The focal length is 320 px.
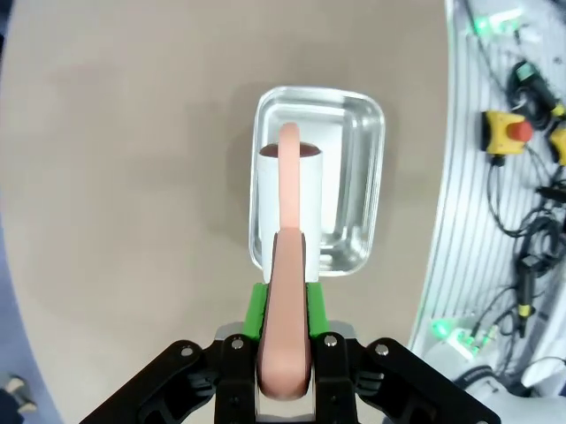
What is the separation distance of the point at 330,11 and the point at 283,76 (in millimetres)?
102

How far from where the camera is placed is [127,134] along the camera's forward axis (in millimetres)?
324

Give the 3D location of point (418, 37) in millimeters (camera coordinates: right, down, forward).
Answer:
(171, -225, 335)

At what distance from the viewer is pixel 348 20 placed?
0.323m

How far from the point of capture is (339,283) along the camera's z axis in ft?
1.299

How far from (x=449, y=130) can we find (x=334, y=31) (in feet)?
1.042

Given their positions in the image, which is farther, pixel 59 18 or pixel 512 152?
pixel 512 152

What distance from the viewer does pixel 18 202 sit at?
0.320m

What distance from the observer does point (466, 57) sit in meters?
0.490

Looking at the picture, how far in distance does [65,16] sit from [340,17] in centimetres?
34.1

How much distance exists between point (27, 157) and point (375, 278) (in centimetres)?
47.6

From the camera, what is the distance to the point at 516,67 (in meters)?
0.491

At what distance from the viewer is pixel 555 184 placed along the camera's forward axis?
570 mm

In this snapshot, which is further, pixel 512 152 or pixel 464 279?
pixel 464 279

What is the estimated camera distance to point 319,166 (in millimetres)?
202

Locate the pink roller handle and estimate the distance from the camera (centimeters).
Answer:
(287, 292), 12.8 centimeters

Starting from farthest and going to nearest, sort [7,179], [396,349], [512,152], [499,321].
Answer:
[499,321] > [512,152] > [7,179] > [396,349]

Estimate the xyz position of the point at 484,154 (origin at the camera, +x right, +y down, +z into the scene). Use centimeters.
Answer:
(39.7, -12.4, 53.8)
